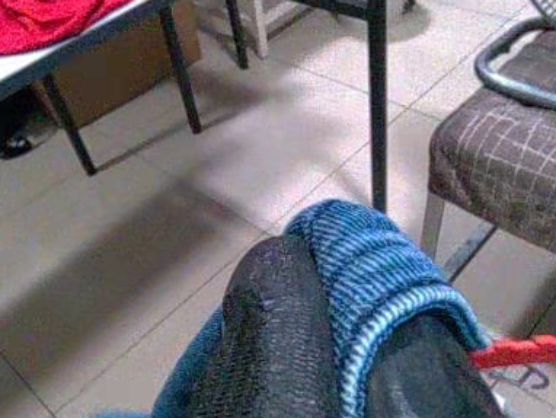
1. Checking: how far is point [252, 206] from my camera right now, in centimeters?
131.8
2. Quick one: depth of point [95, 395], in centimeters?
104.5
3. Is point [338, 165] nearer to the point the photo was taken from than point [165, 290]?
no
